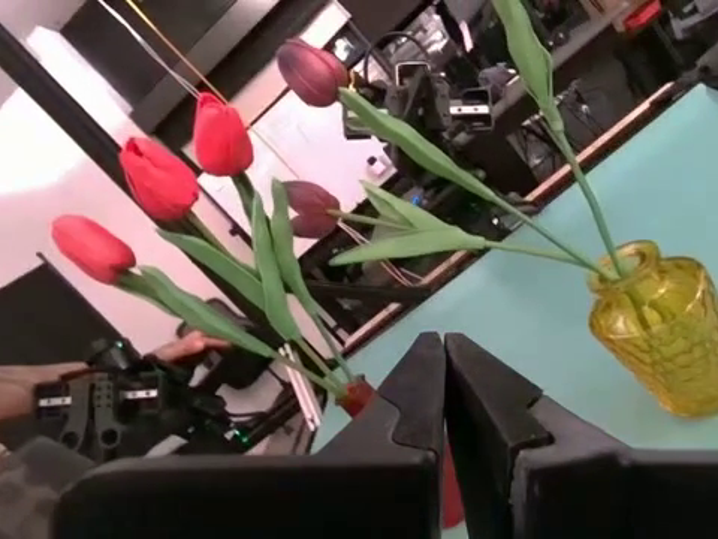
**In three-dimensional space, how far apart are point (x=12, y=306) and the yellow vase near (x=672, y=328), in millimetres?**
2766 mm.

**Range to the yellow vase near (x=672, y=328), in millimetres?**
243 mm.

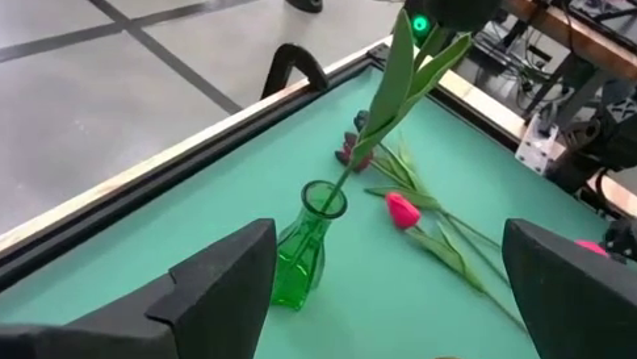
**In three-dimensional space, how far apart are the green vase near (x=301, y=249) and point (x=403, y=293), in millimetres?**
146 mm.

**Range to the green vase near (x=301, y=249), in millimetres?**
364 mm.

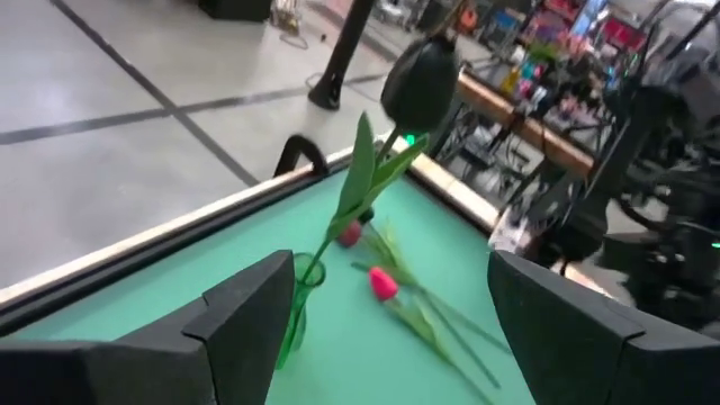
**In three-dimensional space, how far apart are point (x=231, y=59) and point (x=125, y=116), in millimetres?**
1141 mm.

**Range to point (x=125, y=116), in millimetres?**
1857 mm.

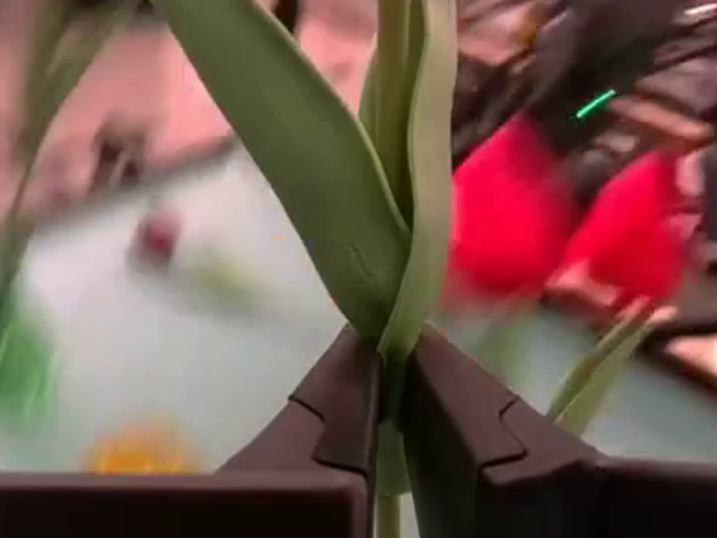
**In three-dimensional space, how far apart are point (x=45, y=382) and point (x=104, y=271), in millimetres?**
135 mm.

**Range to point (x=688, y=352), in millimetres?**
679 mm.

